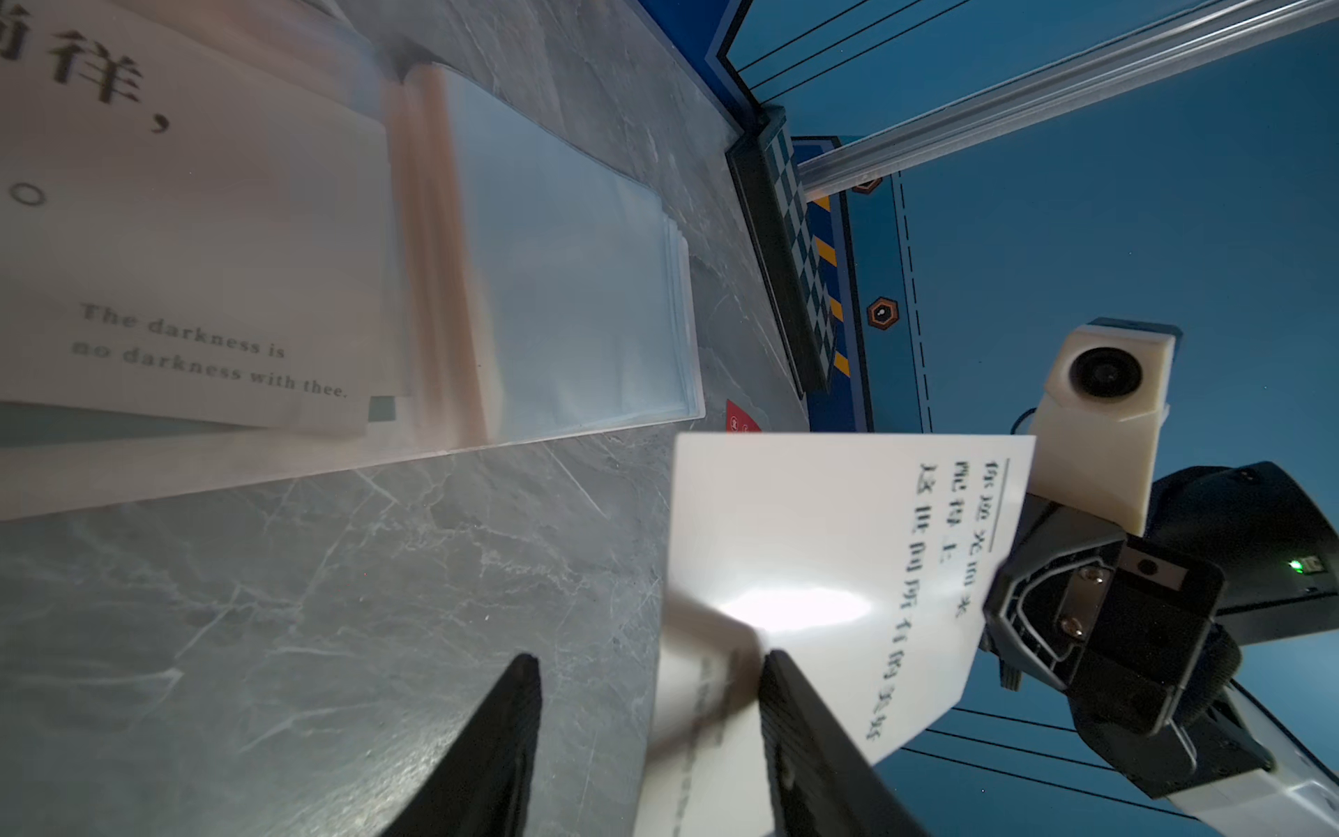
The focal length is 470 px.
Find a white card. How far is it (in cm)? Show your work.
Position in the image: (197, 187)
Endpoints: (175, 416), (201, 45)
Apparent size = √((201 - 175)² + (416 - 45)²) = 372 px
Actual size ≈ 9.7 cm
Depth = focal length × actual size / apparent size = 470 × 9.7 / 372 = 12.3 cm
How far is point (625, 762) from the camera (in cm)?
27.4
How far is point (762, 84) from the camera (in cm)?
55.1
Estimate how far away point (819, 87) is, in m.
0.567
